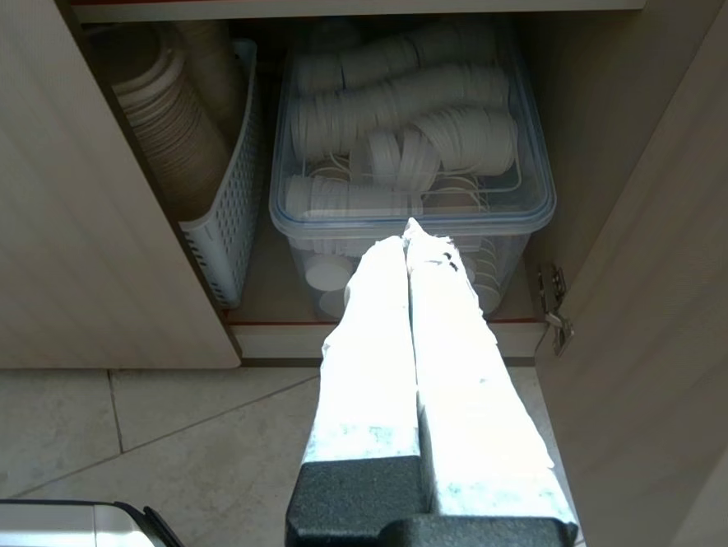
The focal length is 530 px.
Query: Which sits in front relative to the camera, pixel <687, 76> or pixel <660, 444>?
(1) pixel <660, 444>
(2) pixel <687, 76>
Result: 2
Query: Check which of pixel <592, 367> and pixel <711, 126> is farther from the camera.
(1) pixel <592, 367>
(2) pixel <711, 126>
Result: 1
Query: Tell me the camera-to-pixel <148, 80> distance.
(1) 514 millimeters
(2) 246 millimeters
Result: 1
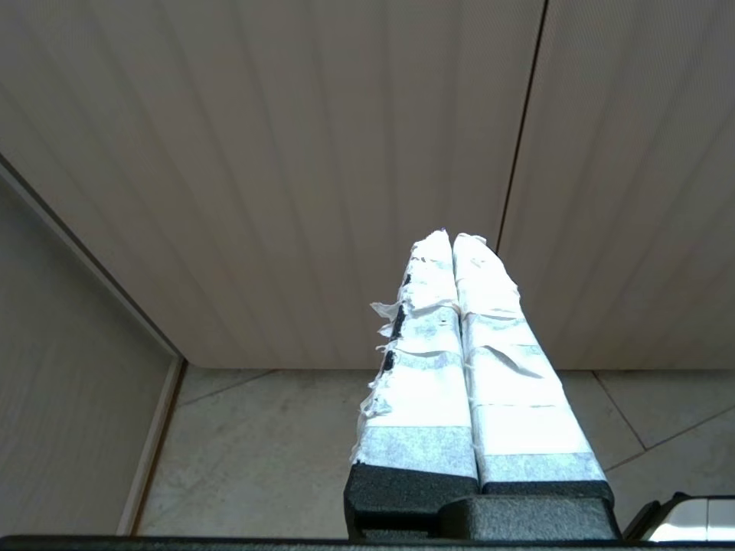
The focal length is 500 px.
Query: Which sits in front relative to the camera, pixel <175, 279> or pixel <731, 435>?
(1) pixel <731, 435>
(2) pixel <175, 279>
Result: 2
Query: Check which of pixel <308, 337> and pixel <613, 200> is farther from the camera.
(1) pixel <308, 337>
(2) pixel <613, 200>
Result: 1
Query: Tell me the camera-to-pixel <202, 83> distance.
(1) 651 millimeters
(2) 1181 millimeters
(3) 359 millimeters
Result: 3
